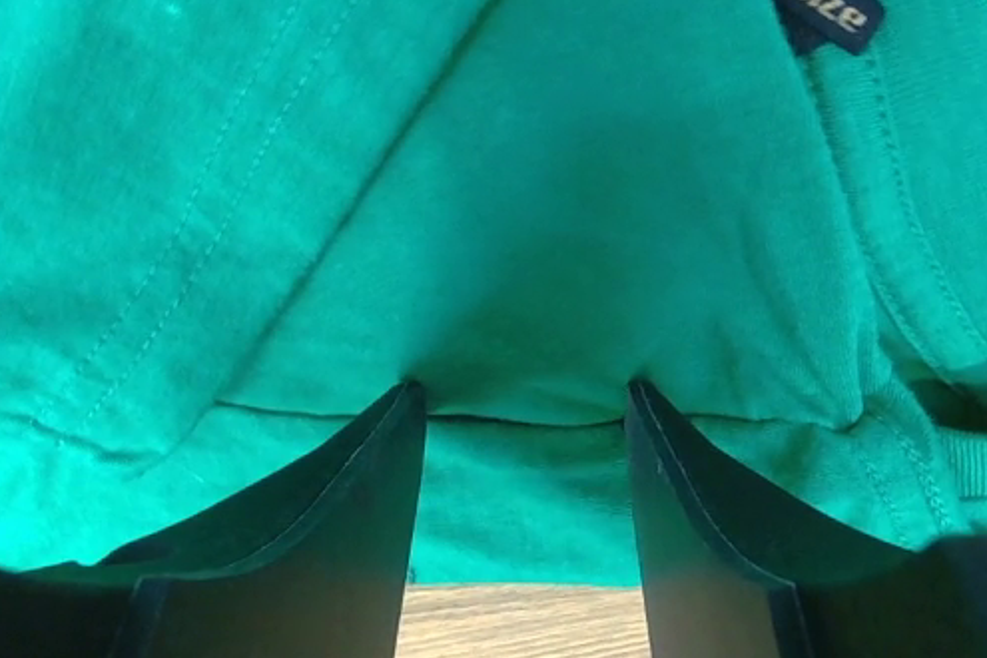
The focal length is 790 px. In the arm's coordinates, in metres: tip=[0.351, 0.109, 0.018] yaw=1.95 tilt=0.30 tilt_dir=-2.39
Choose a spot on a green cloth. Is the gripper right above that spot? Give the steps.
Green cloth: at (306, 114)
Spot straight below the gripper: (521, 402)
Gap right in the image ≈ -0.032 m
Gap up in the image ≈ 0.056 m
Image right, in the arm's axes = (cos(yaw), sin(yaw)) = (cos(1.95), sin(1.95)) = (-0.370, 0.929)
Image up, in the arm's axes = (-sin(yaw), cos(yaw)) = (-0.929, -0.370)
Move = gap right × image right + gap up × image up = -0.032 × (-0.370, 0.929) + 0.056 × (-0.929, -0.370) = (-0.040, -0.050) m
Target = tip + move = (0.351, 0.109) + (-0.040, -0.050) = (0.311, 0.059) m
Length of the move = √((-0.040)² + (-0.050)²) = 0.064 m
Lined up (within 0.02 m)? 0.064 ≥ 0.02, so no
